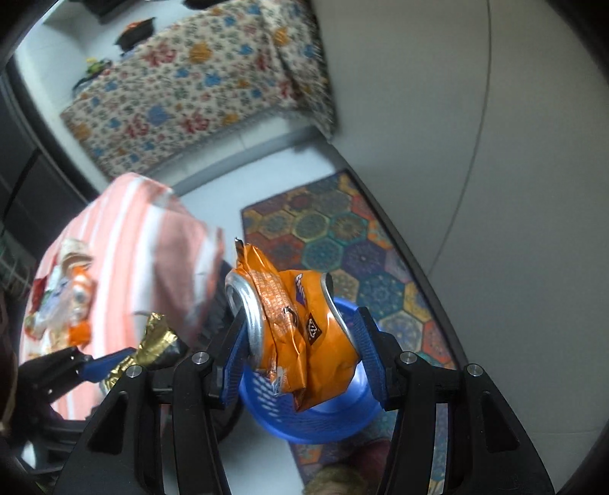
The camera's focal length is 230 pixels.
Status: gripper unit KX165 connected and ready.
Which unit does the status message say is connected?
The connected unit is KX165.
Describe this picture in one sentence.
A gripper holds a crushed orange can above a blue plastic basket on a colourful patterned mat, with a pink and white striped cloth to the left.
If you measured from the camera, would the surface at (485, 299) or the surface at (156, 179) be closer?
the surface at (485, 299)
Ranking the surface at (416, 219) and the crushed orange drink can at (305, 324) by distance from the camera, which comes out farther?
the surface at (416, 219)
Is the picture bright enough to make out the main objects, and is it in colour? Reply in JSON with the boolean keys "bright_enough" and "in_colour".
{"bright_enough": true, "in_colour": true}
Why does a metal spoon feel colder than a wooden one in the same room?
Metal conducts heat away from your hand faster than wood does.
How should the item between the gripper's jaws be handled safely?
Hold it firmly but gently, and keep bare fingers away from any sharp torn metal edges.
